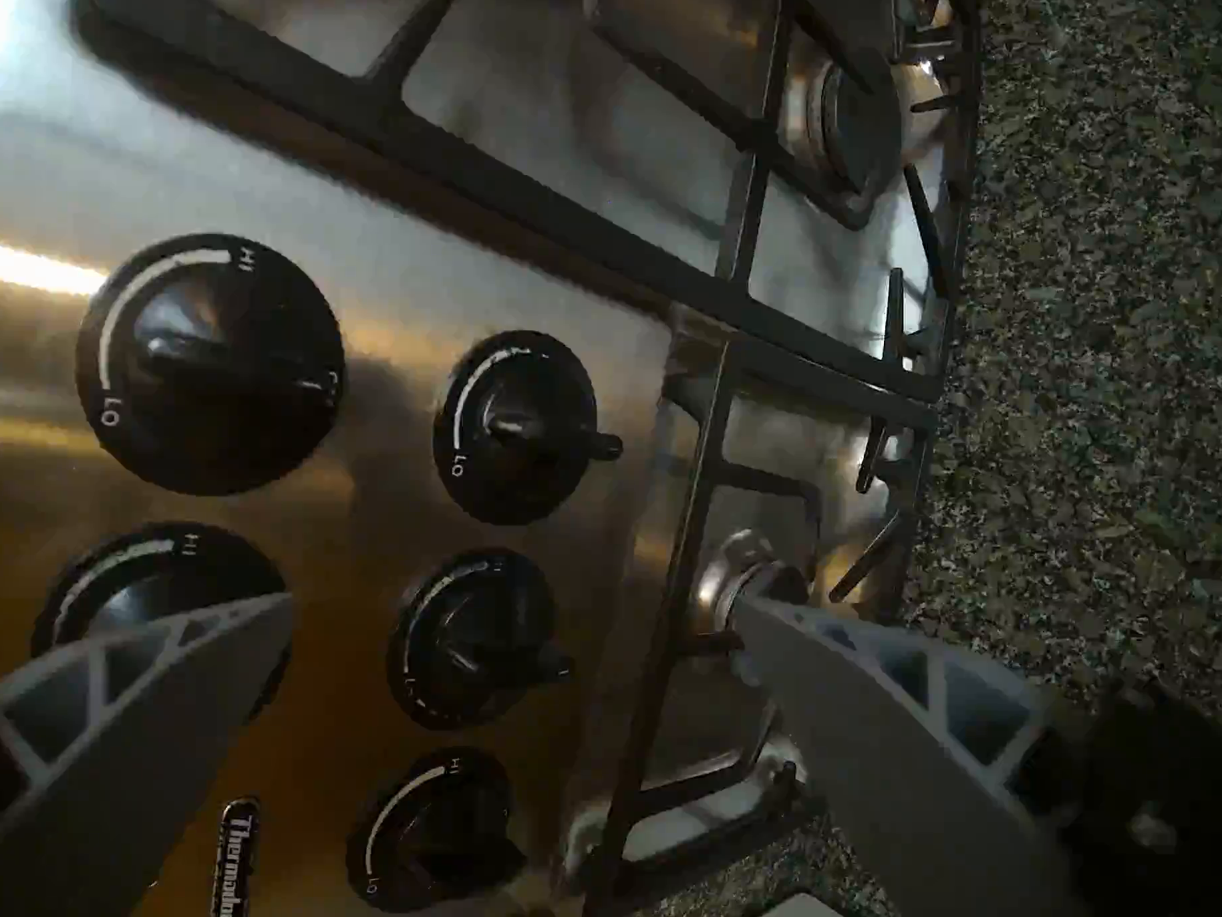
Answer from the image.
How wide must the gripper open to fit around one of the knobs (centimeters)?
6.8
What depth does the camera see the knobs at (centimeters)?
14.3
